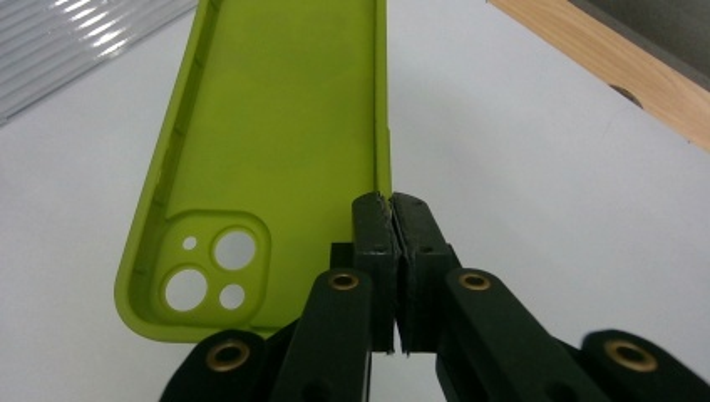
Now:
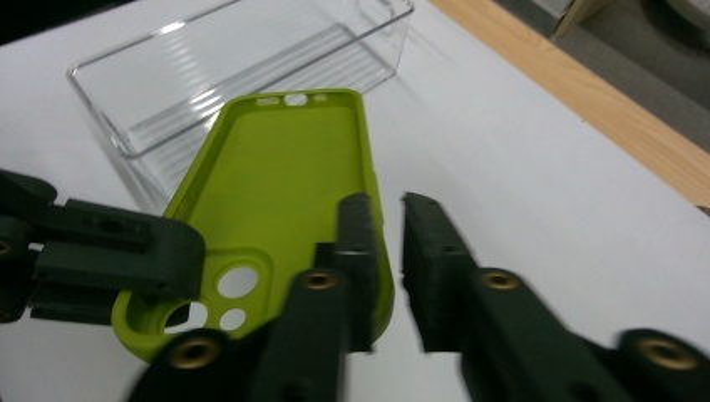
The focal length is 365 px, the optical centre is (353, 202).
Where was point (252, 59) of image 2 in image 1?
out of view
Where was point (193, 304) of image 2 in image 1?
moved
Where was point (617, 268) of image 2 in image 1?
[524, 150]
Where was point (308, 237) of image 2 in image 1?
moved
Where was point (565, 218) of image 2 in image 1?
[468, 103]
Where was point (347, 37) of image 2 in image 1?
out of view
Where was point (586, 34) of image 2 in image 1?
out of view
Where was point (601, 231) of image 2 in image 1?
[508, 114]
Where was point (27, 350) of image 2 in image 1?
out of view
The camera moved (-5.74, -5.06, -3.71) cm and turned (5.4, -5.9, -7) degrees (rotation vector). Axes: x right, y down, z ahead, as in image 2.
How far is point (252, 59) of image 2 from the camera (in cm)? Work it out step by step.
Same point in image 1: out of view, so can't triangulate
Depth: about 36.8 cm
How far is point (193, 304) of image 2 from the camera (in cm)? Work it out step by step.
Same point in image 1: it moved, so can't triangulate
Depth: about 9.8 cm
